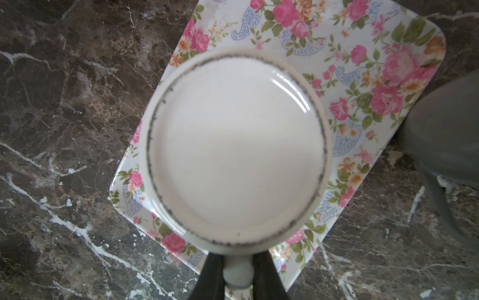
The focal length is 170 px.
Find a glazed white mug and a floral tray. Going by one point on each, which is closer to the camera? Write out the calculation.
Glazed white mug: pixel (235, 139), depth: about 6.5 cm
Floral tray: pixel (366, 51), depth: about 15.7 cm
Depths: 6.5 < 15.7
Closer to the camera: glazed white mug
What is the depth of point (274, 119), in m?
0.066
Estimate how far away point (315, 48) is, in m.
0.163
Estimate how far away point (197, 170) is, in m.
0.066
